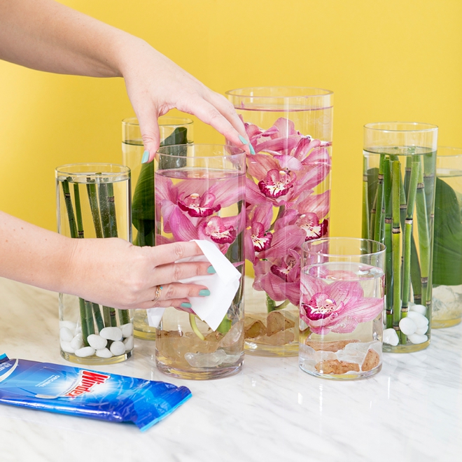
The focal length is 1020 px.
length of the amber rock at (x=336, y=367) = 0.2 feet.
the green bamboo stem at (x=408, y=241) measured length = 0.8 feet.
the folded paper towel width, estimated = 0.3 feet.
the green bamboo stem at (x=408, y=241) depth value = 4.4 feet.
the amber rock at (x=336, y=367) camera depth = 4.2 feet.
